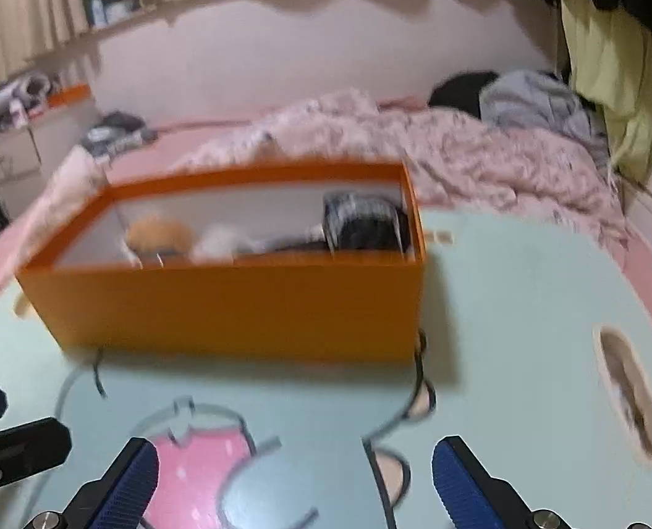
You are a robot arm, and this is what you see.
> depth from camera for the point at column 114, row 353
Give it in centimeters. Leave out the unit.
21.5
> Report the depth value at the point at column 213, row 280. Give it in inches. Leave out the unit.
6.7
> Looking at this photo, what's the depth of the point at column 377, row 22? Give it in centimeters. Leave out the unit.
114.3
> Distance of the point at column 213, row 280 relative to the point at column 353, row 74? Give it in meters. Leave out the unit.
1.318
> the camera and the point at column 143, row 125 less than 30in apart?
nope
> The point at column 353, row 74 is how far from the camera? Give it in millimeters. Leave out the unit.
1271
